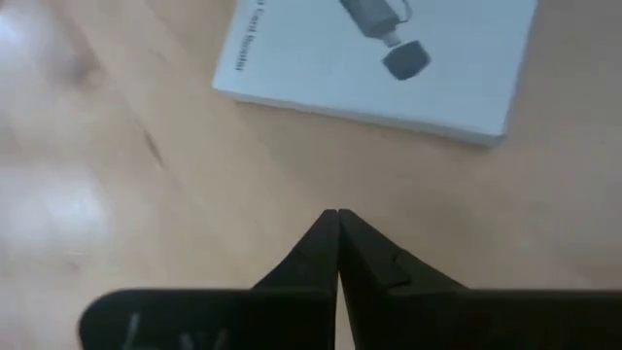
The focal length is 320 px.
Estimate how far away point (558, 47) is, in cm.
10.4
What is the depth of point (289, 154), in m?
0.137
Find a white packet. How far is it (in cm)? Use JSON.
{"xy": [379, 58], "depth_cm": 11.6}
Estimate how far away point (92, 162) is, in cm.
18.7
